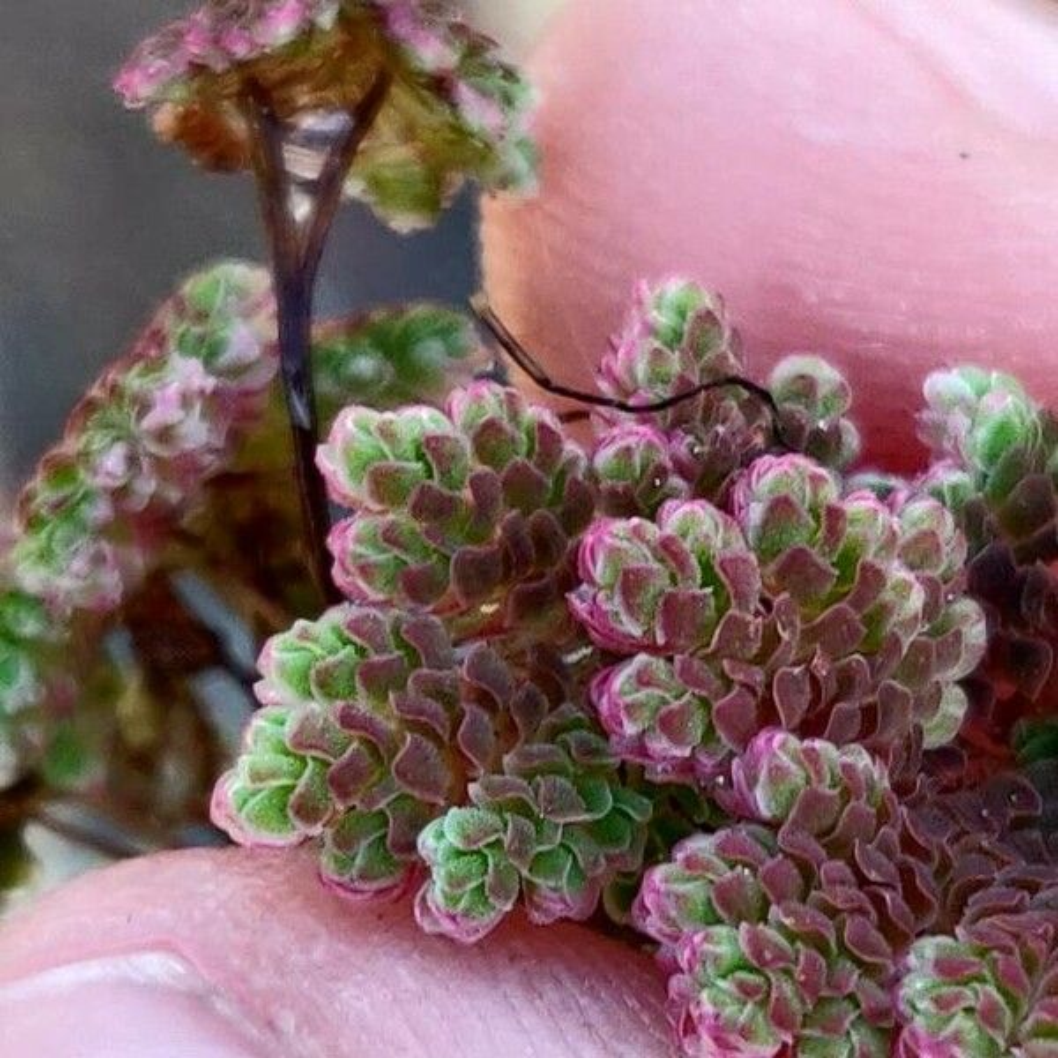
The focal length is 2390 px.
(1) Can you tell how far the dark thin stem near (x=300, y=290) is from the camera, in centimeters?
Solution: About 4.8 cm
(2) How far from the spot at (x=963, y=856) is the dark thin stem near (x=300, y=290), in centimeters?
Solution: About 1.7 cm
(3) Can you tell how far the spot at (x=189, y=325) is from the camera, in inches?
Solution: About 2.0 in
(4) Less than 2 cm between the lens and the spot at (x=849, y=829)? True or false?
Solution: False
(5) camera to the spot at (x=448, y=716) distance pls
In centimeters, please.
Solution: About 4.0 cm
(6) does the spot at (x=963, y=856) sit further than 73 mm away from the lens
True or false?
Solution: False
